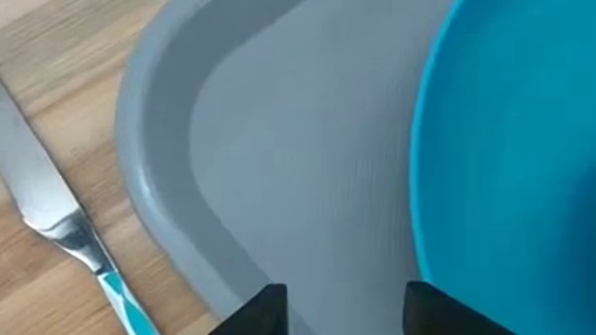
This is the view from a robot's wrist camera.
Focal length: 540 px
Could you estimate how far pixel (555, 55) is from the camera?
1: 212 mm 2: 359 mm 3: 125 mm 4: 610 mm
1
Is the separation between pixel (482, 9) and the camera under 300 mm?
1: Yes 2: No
1
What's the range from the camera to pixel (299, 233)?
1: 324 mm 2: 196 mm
2
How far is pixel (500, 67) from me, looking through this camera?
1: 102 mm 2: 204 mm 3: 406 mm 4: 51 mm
2
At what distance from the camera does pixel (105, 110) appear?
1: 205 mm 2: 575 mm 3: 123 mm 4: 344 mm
1
